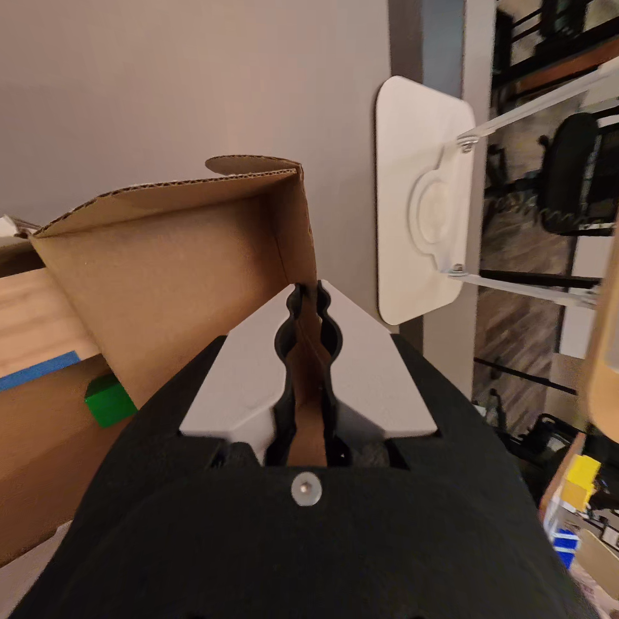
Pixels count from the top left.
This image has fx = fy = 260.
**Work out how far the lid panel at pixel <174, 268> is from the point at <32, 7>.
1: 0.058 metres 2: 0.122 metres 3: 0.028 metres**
2

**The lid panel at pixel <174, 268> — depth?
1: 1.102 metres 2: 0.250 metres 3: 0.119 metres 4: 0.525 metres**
3

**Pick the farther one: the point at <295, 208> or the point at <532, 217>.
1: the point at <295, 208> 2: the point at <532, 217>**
2

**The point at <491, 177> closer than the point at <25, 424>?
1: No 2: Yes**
1

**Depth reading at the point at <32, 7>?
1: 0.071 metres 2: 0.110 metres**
2

